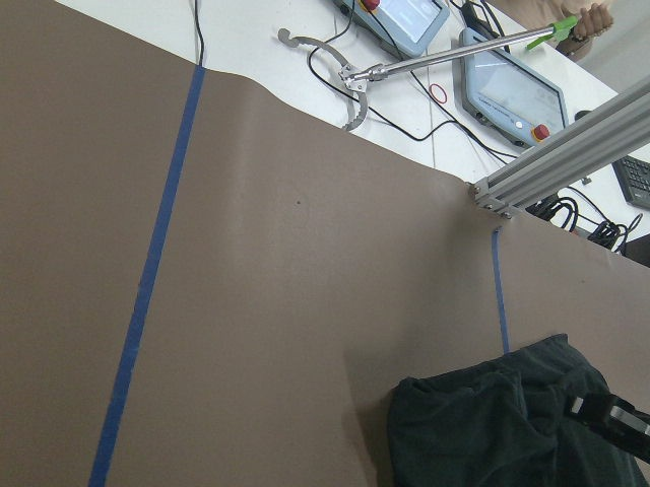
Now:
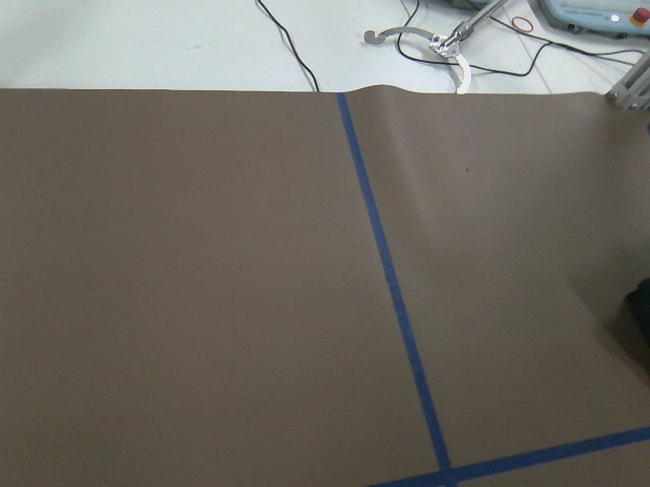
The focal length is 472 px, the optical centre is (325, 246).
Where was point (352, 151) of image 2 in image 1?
[178, 132]
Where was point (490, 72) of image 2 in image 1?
[387, 123]
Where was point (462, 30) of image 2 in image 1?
[376, 72]
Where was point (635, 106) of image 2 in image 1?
[490, 207]
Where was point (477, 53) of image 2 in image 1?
[384, 100]
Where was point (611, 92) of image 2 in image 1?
[475, 186]
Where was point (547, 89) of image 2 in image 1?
[433, 163]
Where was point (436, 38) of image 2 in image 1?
[348, 67]
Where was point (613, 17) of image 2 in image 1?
[518, 123]
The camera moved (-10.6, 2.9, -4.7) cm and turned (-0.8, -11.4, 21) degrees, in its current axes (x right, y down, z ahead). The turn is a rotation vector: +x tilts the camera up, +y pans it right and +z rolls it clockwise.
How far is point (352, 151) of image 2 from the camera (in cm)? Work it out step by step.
Same point in image 1: (178, 132)
Lens distortion: small
Corrected for the turn = (178, 132) rotated by (0.8, 11.4, -21) degrees = (244, 172)
Shift in x = 244 - 352 = -108 px
Pixels from centre = 244 - 325 = -81 px
Depth = (focal length * move right - pixels from centre * move ahead) / shift = (472 * (-10.6) - (-81) * (-4.7)) / (-108) = (-5003.2 - 380.7) / (-108) = -5383.9 / (-108) = 49.9 cm
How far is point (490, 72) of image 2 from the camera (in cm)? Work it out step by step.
Same point in image 1: (387, 123)
Lens distortion: small
Corrected for the turn = (387, 123) rotated by (0.8, 11.4, -21) degrees = (432, 79)
Shift in x = 432 - 490 = -58 px
Pixels from centre = 432 - 325 = 107 px
Depth = (focal length * move right - pixels from centre * move ahead) / shift = (472 * (-10.6) - 107 * (-4.7)) / (-58) = (-5003.2 - (-502.9)) / (-58) = -4500.3 / (-58) = 77.6 cm
